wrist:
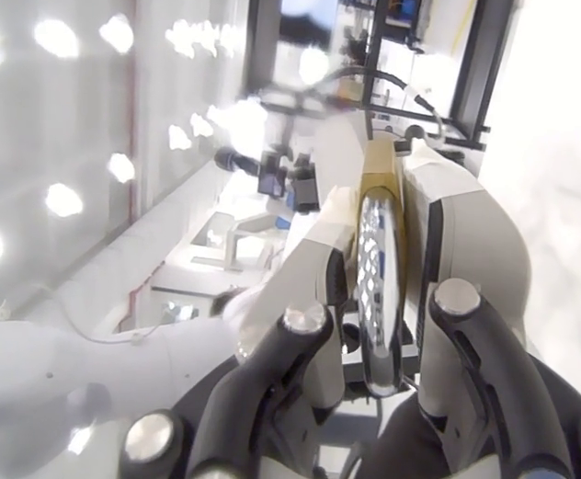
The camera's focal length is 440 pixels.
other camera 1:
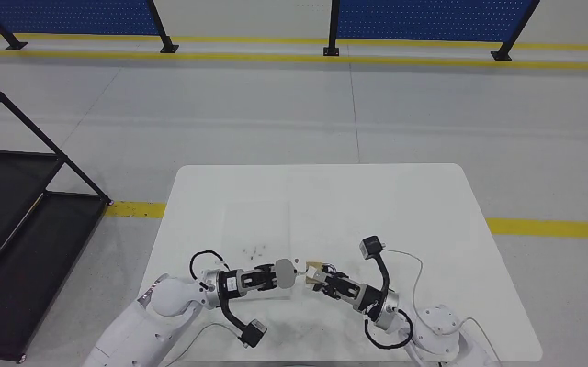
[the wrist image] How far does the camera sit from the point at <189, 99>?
19.9 ft.

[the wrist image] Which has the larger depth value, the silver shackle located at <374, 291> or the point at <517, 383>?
The silver shackle located at <374, 291>.

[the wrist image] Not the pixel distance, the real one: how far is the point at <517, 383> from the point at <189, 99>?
21.0 ft.

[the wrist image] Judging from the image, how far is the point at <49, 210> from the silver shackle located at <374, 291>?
18.2 ft.

